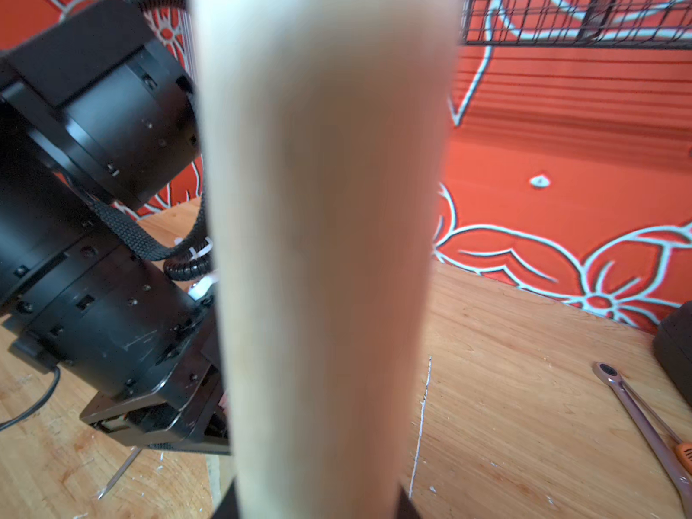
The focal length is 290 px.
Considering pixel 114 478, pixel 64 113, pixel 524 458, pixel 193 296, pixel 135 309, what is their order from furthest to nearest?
pixel 524 458, pixel 114 478, pixel 193 296, pixel 135 309, pixel 64 113

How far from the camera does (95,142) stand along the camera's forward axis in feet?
0.314

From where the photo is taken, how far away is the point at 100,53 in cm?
9.5

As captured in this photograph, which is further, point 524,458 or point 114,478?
point 524,458

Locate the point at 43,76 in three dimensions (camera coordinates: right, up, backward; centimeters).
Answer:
(-10.2, 5.7, -8.6)

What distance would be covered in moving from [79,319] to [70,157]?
0.057 metres

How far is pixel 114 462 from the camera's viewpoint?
0.207m

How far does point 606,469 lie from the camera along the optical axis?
25.9 cm

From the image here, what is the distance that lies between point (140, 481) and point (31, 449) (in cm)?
9.6

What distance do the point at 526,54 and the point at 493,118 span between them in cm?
6.9

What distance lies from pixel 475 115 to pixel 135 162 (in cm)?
42.3

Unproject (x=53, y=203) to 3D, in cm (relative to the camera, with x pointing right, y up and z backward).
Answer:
(-11.2, 2.0, -9.9)

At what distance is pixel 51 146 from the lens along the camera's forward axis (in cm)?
9.1

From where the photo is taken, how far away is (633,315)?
0.428 metres

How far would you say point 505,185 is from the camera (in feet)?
1.409

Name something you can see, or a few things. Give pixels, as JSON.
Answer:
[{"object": "handle", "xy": [321, 225]}]

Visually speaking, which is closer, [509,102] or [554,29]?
[554,29]

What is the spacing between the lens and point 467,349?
344 millimetres
